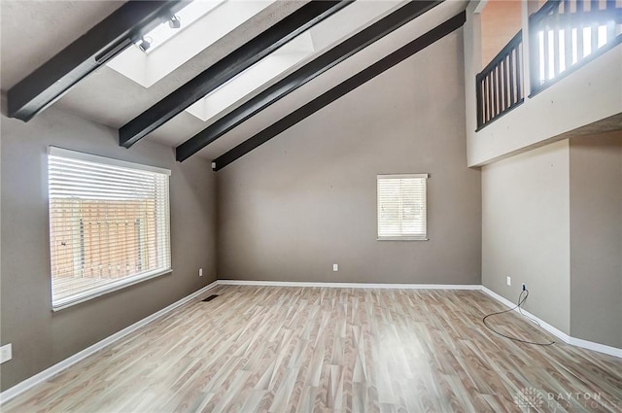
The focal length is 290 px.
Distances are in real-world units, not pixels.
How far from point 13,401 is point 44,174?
178cm

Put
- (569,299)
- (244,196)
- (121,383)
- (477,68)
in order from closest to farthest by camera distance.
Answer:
1. (121,383)
2. (569,299)
3. (477,68)
4. (244,196)

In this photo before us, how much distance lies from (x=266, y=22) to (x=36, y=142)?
7.37 feet

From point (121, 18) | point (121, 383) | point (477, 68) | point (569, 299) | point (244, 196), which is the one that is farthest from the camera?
point (244, 196)

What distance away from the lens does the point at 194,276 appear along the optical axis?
4.86 metres

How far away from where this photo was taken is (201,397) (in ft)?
7.30

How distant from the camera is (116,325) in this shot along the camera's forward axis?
10.7 feet

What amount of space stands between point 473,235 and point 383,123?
2.47 metres

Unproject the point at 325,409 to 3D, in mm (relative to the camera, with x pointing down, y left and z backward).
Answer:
(1439, -100, -2066)

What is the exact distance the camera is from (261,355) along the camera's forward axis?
2.88m

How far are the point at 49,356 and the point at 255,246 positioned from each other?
326cm

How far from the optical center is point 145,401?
7.18ft

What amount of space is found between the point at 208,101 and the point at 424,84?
11.8 feet

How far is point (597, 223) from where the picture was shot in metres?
2.88

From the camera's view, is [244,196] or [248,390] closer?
[248,390]

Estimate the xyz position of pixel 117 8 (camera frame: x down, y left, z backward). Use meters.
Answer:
(-1.36, 1.33, -2.00)

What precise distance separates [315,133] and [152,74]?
9.77ft

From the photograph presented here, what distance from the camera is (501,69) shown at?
381 centimetres

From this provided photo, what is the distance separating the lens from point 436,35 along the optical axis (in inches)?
195

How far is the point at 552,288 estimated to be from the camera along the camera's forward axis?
3.21m

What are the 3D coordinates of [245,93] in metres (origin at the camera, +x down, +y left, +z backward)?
(-1.43, 0.83, -3.69)

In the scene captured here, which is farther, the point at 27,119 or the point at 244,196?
the point at 244,196

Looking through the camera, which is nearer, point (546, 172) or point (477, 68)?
point (546, 172)
